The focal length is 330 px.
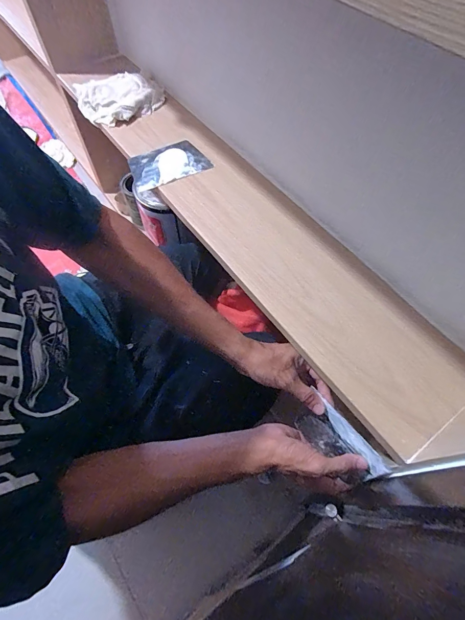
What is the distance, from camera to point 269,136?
516 mm

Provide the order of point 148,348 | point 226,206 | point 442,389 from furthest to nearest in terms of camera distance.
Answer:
point 148,348, point 226,206, point 442,389

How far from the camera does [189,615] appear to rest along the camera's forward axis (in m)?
0.57

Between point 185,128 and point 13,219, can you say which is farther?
point 185,128

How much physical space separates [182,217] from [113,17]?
0.52 m

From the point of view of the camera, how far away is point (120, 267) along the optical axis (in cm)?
39.4

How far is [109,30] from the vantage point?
0.72 m

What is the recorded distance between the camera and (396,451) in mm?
356

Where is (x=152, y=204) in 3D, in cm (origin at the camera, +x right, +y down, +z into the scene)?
(-17.6, -23.1, 72.0)

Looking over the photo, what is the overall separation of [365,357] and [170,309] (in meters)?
0.25

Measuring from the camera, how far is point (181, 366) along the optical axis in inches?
23.56

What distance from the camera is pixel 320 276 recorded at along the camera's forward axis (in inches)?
18.39

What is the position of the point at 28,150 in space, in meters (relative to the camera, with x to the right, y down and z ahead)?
(-0.189, -0.148, 0.305)

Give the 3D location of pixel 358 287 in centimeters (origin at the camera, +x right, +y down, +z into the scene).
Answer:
(17.5, -3.1, 45.7)

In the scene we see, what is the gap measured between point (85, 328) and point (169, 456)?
0.28m

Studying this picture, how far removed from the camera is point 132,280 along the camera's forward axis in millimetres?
402

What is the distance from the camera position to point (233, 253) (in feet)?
1.60

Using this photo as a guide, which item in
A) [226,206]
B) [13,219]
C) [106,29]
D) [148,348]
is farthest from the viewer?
[106,29]

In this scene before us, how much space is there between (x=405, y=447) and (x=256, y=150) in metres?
0.49

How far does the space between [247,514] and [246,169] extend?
67.0cm

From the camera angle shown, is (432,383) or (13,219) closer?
(13,219)

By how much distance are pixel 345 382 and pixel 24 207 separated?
392 millimetres

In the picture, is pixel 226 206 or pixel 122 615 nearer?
pixel 226 206
